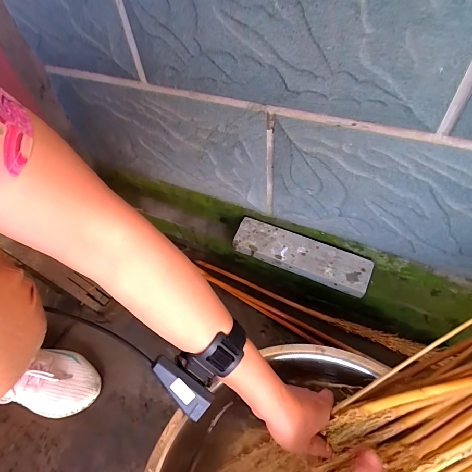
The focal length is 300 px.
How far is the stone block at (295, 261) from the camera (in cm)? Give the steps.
Opposite edges: (237, 230), (369, 281)
Physical span ≈ 25.5 cm
Span in pixels = √((369 - 237)² + (281 - 230)²) = 142 px
Depth = focal length · physical span / span in pixels = 300 · 25.5 / 142 = 53.9 cm
